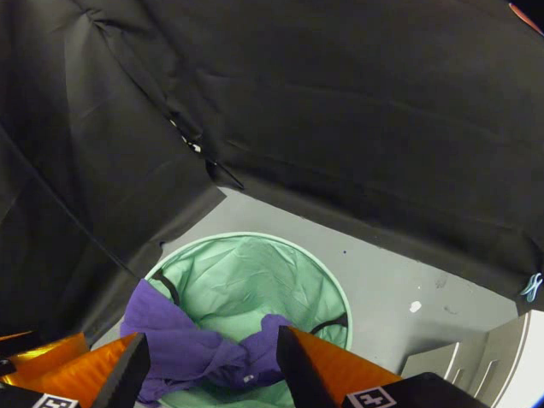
> Can you measure the surface at [125, 54] to the surface at [175, 136]? Report lengths in inches. No need to be exact. Tell me briefly.
The distance of the surface at [125, 54] from the surface at [175, 136] is about 16 inches.
> the surface at [119, 105] further than 50 inches from cam
True or false?
false
> If I drew a straight line from the surface at [410, 156] to the surface at [163, 58], how long would it be? Report lengths in inches. No need to be exact. Tell me briefly.
The Euclidean distance from the surface at [410, 156] to the surface at [163, 58] measures 31 inches.
